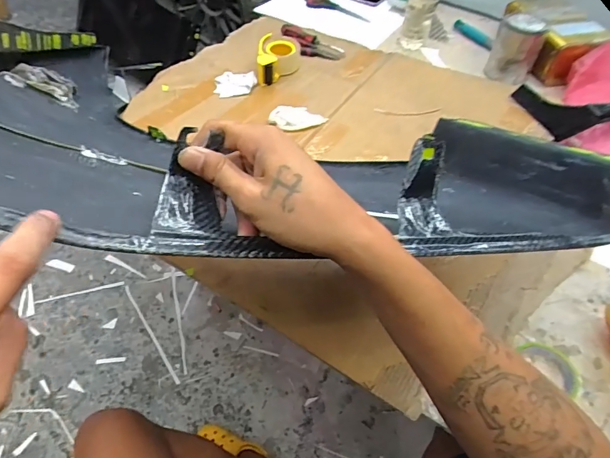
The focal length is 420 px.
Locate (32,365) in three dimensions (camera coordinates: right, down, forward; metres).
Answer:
(-0.721, 0.361, 1.101)

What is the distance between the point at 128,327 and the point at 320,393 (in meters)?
0.564

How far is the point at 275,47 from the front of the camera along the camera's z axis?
104.7 cm

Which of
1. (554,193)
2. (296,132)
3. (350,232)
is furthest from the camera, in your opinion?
(296,132)

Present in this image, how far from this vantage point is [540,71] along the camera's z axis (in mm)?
1058

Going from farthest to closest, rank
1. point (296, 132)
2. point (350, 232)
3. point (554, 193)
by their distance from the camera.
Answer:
1. point (296, 132)
2. point (554, 193)
3. point (350, 232)

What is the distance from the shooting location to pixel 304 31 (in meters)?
1.139

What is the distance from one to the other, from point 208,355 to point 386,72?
871 mm

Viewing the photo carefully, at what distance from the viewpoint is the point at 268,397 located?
3.556 ft

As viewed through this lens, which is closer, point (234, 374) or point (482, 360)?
point (482, 360)

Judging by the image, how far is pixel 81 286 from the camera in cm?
126.6

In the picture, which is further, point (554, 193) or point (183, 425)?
point (183, 425)

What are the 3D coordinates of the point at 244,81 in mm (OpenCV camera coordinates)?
(-143, -347, 988)

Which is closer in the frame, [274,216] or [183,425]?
[274,216]

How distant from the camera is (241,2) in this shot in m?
1.563

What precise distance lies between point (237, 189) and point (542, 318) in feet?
1.866

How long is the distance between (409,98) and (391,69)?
0.127 meters

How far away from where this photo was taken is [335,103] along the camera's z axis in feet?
3.180

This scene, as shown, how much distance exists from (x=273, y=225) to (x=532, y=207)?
0.391 m

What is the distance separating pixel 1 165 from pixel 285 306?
0.418 meters

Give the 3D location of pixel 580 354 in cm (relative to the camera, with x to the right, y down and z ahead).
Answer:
(39.5, 18.0, 61.9)

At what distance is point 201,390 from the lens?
1084mm

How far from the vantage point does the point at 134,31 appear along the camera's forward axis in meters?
2.186
